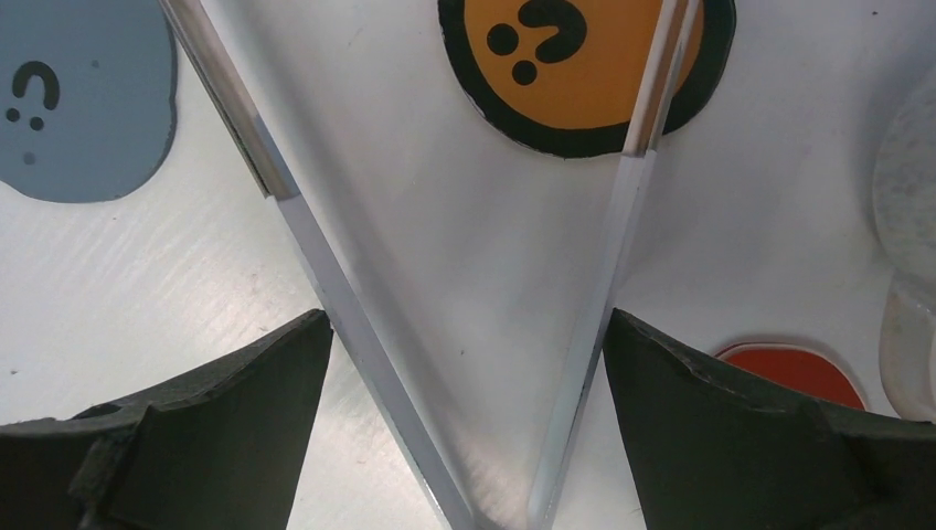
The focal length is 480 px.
what depth is the red coaster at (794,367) at
Report lengths in cm.
Answer:
16.0
What's the sideways correction so the jaws line up with the red coaster in cm?
Answer:
right 11.1
